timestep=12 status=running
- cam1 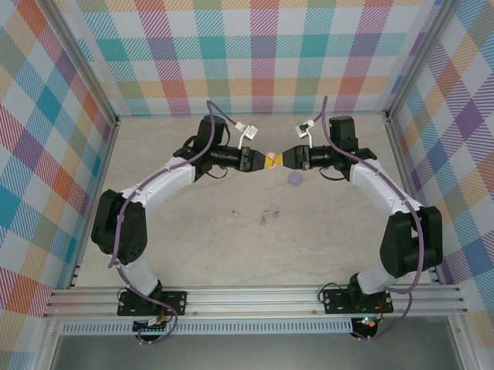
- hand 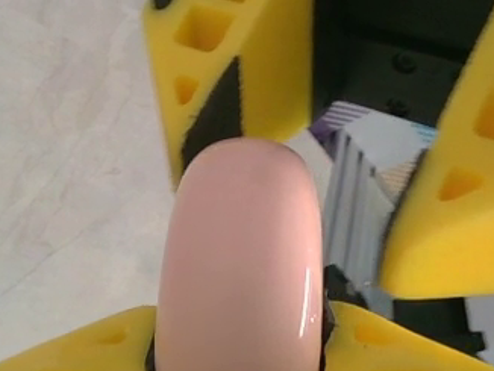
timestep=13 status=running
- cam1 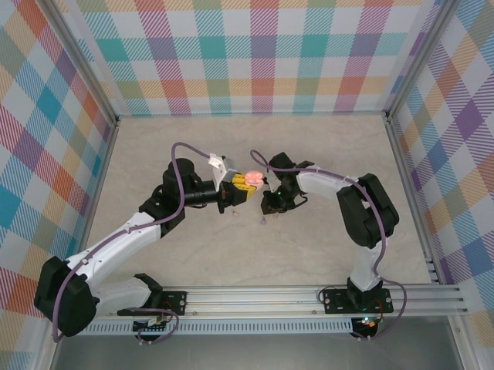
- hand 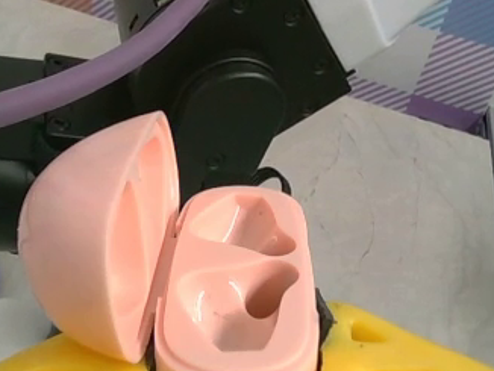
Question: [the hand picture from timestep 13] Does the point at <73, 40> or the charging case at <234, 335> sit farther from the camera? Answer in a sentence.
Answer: Between the charging case at <234, 335> and the point at <73, 40>, the one that lies farther from the camera is the point at <73, 40>.

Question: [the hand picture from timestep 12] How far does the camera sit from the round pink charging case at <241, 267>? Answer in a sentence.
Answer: The round pink charging case at <241, 267> lies at roughly 6.6 centimeters from the camera.

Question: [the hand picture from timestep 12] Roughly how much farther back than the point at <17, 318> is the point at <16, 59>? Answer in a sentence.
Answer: The front-to-back separation from the point at <17, 318> back to the point at <16, 59> is 5.5 centimeters.

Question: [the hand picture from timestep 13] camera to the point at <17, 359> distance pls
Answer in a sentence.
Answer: The distance between the lens and the point at <17, 359> is 7.2 centimeters.

